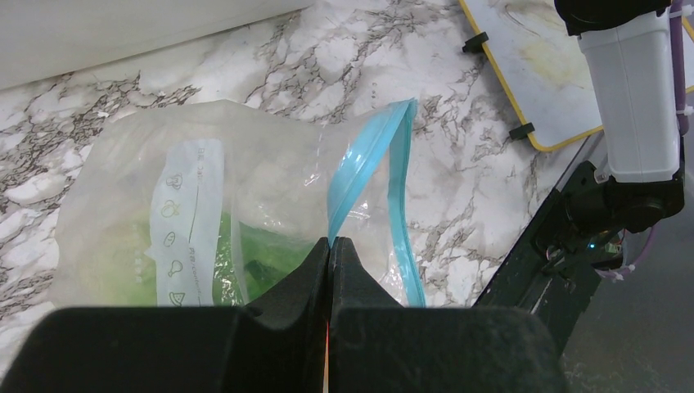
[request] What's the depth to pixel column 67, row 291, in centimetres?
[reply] 27.5
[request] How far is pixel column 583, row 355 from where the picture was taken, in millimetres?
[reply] 435
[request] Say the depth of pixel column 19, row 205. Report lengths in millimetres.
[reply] 283
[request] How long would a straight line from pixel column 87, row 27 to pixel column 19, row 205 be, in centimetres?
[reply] 15.4
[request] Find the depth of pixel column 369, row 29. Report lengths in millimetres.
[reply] 477
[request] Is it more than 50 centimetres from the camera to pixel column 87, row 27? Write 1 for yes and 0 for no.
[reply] 0
